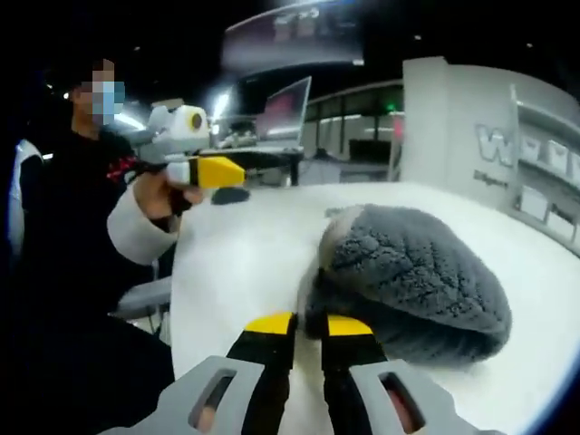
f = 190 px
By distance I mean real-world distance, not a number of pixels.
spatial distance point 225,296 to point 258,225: 18.1 cm
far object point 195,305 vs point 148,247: point 148,247
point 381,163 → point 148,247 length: 309.1 cm
